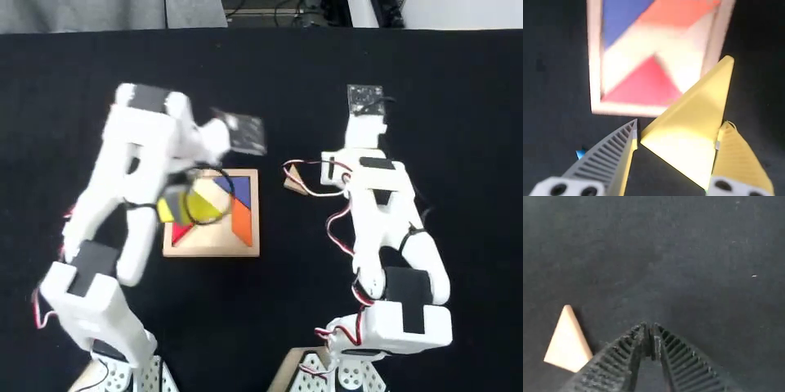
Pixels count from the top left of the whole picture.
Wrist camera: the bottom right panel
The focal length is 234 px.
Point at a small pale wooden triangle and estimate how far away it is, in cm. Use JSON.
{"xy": [568, 342], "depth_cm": 14.6}
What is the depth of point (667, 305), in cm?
14.8
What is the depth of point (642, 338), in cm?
11.8
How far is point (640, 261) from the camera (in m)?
0.149
